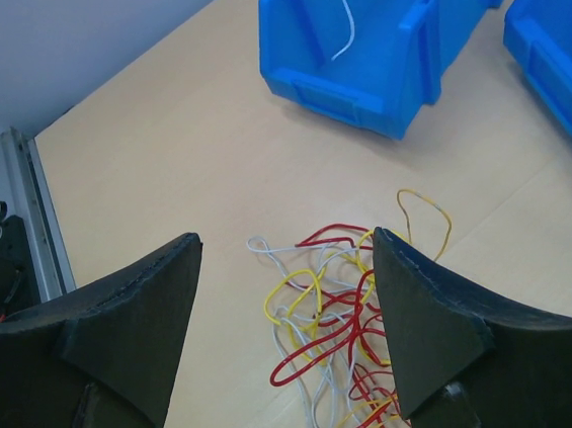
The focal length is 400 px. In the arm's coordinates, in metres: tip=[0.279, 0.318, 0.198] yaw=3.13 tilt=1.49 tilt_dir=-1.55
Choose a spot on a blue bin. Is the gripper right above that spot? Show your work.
Blue bin: at (397, 3)
Spot straight below the gripper: (370, 345)
Gap right in the image ≈ 0.073 m
Gap up in the image ≈ 0.360 m
Image right, in the arm's axes = (cos(yaw), sin(yaw)) = (cos(3.13), sin(3.13)) = (-1.000, 0.012)
Image up, in the arm's axes = (-sin(yaw), cos(yaw)) = (-0.012, -1.000)
Move = gap right * image right + gap up * image up = 0.073 * (-1.000, 0.012) + 0.360 * (-0.012, -1.000) = (-0.077, -0.359) m
New position = tip + move = (0.279, 0.318) + (-0.077, -0.359) = (0.202, -0.041) m
Distance to move = sqrt((-0.077)^2 + (-0.359)^2) = 0.367 m
Lined up (within 0.02 m)? 0.367 >= 0.02, so no
